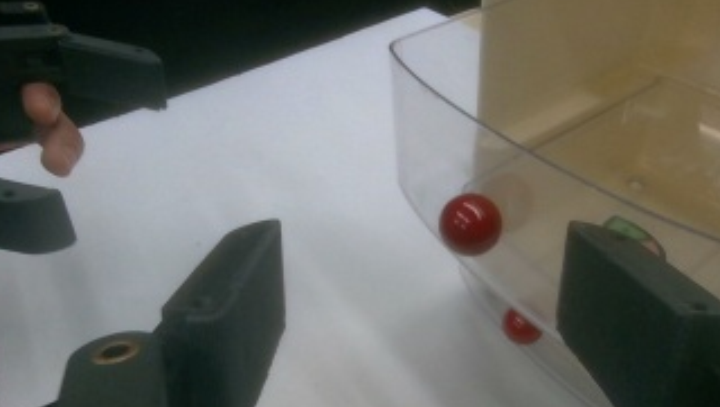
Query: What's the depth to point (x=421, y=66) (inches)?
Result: It's roughly 6.8 inches from the lens.
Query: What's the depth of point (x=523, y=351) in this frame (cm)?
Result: About 25.1 centimeters.
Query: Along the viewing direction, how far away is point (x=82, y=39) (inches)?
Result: Close to 7.7 inches.
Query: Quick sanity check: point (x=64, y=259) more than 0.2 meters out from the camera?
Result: Yes.
